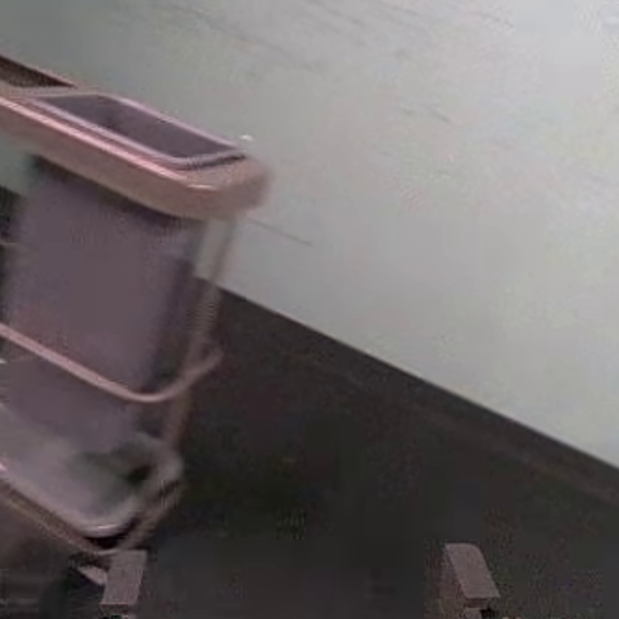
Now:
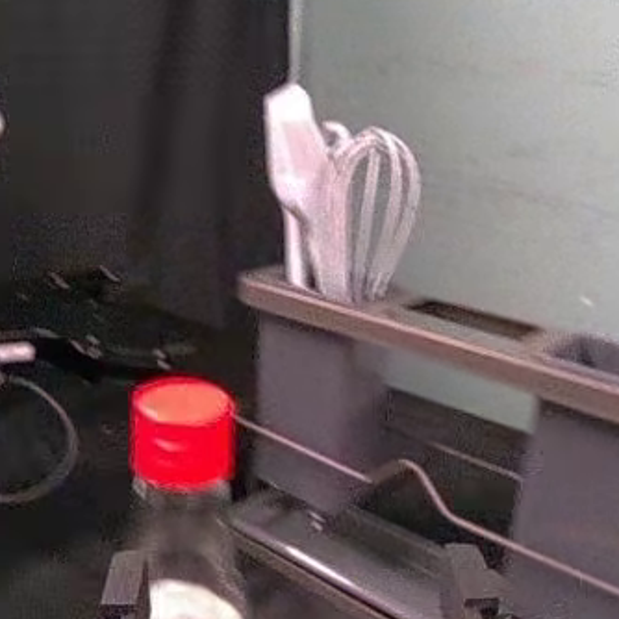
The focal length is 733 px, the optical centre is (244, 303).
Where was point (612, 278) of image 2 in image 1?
[277, 120]
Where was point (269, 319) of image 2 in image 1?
out of view
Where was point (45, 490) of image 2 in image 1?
out of view
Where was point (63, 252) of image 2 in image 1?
out of view
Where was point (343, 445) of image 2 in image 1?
out of view
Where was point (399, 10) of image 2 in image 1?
out of view
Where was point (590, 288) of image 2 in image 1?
[256, 127]
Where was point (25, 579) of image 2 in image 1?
out of view
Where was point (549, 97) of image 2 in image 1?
out of view
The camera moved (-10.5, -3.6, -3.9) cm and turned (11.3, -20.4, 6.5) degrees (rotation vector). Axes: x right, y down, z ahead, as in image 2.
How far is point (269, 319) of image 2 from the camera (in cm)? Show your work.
In image 1: out of view, so can't triangulate
Depth by eye ≈ 39.6 cm
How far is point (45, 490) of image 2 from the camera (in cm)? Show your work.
In image 1: out of view, so can't triangulate
Depth by eye ≈ 47.9 cm
